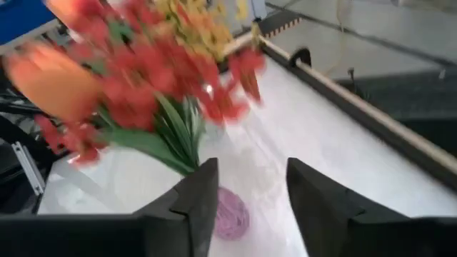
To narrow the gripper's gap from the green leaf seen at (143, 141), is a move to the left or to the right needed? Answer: left
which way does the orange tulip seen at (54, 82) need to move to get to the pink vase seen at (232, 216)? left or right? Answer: right
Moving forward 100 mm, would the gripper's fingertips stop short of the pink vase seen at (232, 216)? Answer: yes
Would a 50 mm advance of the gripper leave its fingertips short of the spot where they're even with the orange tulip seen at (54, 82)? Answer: no
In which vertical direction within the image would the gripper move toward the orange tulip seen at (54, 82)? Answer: up
